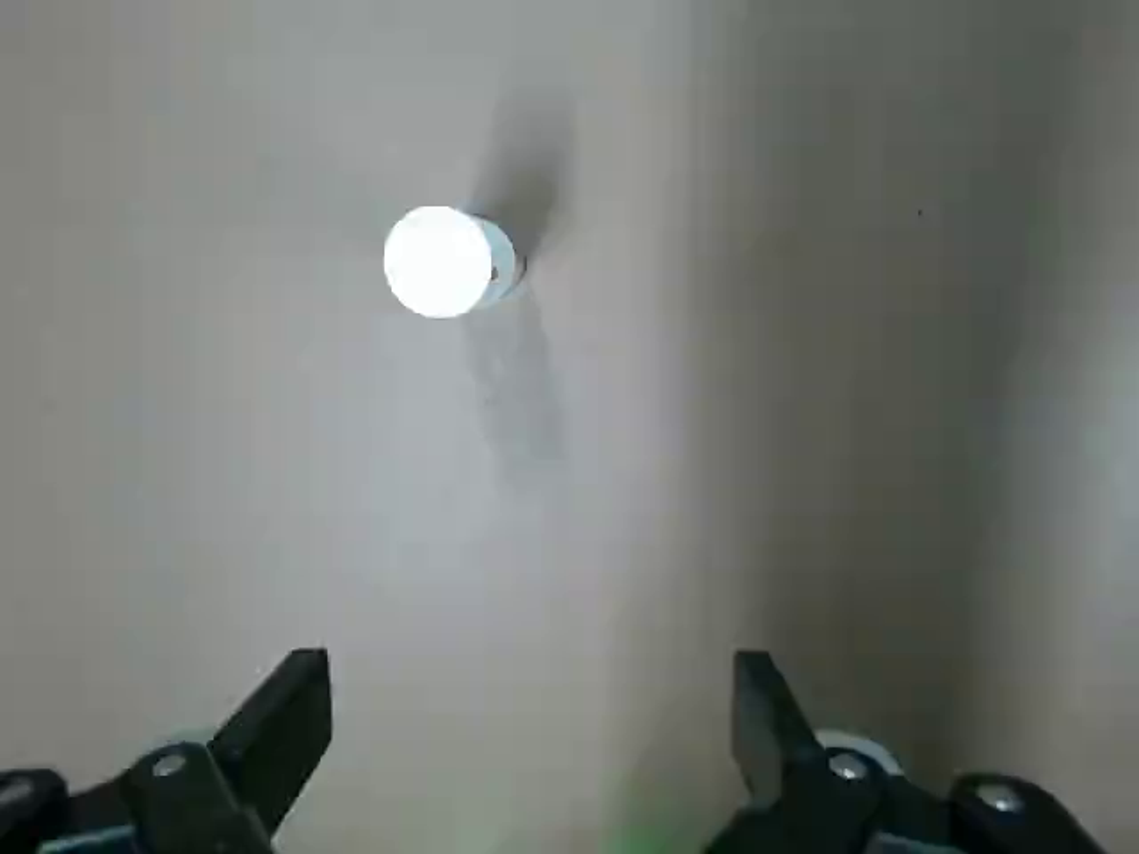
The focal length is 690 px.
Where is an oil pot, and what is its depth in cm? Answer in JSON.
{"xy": [440, 262], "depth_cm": 37.8}
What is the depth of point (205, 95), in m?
0.522
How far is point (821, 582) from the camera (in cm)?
60.7
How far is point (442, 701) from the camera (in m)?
0.644
